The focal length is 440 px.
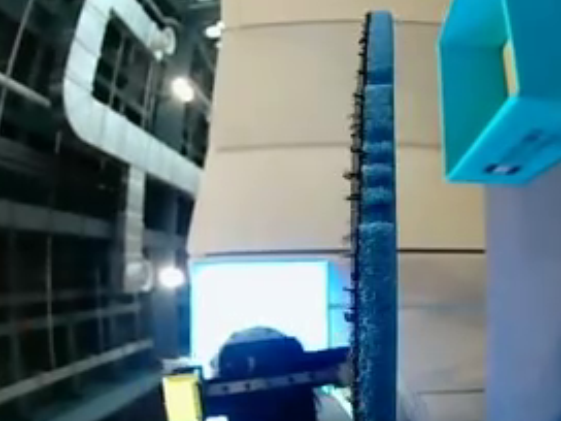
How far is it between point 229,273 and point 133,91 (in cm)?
516.3

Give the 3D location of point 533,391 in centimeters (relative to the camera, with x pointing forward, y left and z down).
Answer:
(59.0, -41.7, 29.4)

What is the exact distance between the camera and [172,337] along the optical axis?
725.1 cm

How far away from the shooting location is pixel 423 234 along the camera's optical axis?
198.3 centimetres

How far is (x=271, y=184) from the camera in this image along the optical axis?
2285mm

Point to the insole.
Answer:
(372, 327)

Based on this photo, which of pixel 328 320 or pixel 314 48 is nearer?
pixel 328 320

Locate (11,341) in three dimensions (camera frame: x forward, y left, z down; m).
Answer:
(4.483, 3.430, 1.350)

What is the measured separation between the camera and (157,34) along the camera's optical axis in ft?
20.937

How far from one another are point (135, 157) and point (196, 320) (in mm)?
4916

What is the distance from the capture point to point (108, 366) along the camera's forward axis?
237.90 inches

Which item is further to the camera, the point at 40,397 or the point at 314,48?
the point at 40,397

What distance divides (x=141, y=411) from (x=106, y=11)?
604.8 cm

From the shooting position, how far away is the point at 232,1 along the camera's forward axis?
2523 mm

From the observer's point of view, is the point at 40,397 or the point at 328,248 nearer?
the point at 328,248

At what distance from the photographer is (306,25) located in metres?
2.487

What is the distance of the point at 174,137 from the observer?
23.305ft

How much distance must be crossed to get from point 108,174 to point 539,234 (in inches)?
254.55
